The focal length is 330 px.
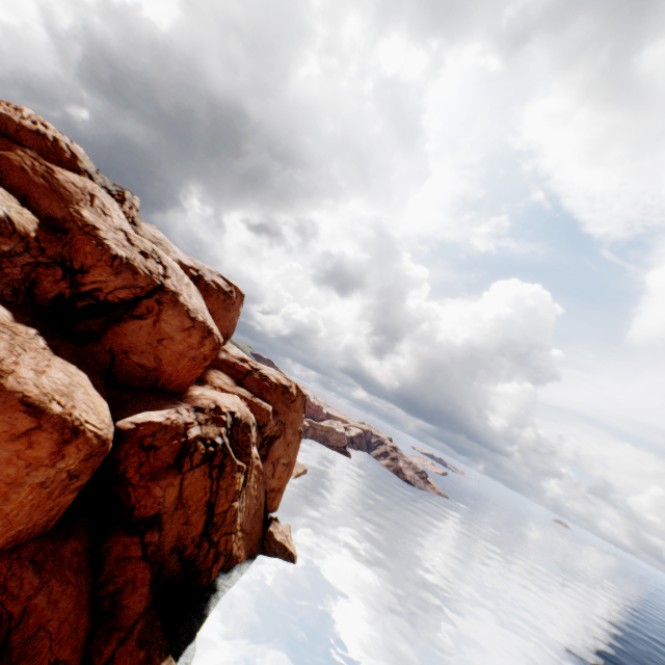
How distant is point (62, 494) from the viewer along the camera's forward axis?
1983cm

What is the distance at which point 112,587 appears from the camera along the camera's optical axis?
854 inches

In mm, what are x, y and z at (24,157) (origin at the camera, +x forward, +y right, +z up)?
(27672, -25640, 14571)

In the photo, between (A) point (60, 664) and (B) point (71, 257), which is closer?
(A) point (60, 664)

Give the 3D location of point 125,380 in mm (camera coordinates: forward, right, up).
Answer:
(30297, -18888, -4403)

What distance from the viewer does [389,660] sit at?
33875 millimetres

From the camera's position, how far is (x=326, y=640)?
106 ft

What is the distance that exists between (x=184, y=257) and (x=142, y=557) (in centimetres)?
3085

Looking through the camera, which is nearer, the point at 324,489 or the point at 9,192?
the point at 9,192

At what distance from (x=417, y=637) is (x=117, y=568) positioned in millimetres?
36427

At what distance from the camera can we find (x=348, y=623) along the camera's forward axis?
36.2 m

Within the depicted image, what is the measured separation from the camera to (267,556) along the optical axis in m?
40.8

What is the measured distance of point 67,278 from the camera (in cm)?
2609

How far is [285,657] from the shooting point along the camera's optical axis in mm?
28344

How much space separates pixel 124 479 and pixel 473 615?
5723 centimetres

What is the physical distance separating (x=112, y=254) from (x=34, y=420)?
578 inches

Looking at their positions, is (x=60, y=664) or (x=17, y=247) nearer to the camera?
(x=60, y=664)

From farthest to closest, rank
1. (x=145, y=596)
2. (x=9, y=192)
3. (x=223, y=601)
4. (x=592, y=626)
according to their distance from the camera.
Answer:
(x=592, y=626), (x=223, y=601), (x=9, y=192), (x=145, y=596)

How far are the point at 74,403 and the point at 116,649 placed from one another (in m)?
15.3

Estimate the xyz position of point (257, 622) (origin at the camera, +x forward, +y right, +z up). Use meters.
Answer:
(30.39, -6.89, -26.54)

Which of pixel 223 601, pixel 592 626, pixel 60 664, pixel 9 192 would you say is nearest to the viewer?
pixel 60 664

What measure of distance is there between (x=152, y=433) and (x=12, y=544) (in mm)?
8834

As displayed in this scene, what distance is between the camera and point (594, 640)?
66500 millimetres
